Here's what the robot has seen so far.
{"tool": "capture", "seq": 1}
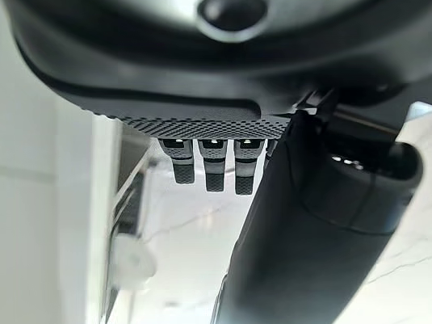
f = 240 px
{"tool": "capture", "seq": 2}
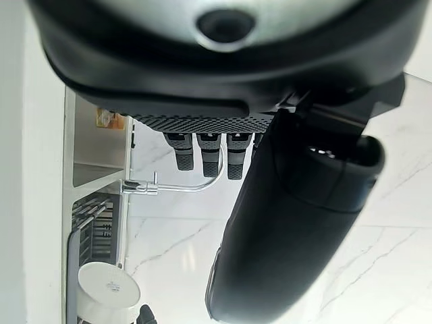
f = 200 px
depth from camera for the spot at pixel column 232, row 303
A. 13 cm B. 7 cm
B.

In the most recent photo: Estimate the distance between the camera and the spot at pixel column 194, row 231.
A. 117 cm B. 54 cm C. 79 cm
C.

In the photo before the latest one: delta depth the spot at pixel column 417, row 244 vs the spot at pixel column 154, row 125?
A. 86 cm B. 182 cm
A.

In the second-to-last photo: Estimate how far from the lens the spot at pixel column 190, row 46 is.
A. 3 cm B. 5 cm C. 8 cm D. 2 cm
B.

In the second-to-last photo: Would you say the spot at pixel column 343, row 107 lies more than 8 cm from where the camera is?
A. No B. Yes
A.

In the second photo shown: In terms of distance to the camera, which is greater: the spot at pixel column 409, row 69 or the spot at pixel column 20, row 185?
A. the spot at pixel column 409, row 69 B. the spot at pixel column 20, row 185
A.

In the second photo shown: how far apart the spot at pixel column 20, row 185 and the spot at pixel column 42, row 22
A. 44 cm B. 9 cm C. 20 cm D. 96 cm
C.

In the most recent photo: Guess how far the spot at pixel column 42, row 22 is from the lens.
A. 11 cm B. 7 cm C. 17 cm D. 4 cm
D.

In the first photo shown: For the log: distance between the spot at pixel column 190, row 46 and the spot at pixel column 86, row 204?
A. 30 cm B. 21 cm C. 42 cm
A.

